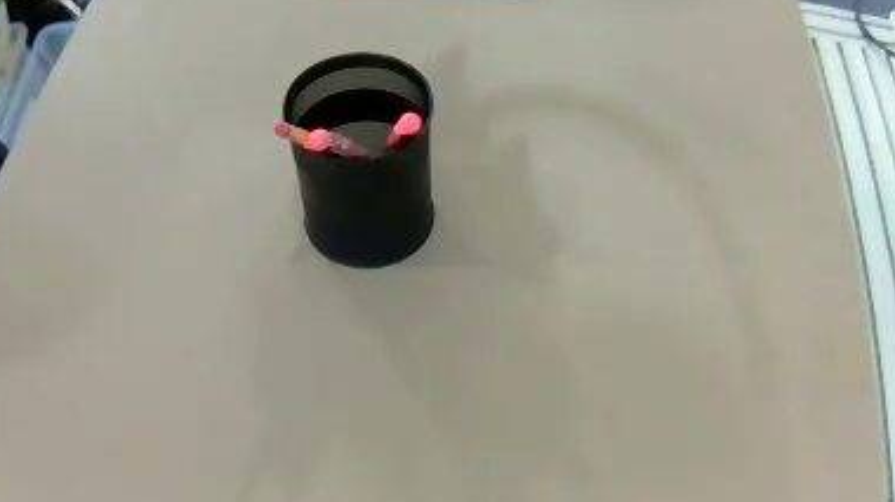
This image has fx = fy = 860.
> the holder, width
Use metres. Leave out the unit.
0.073
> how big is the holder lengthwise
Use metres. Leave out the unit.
0.126
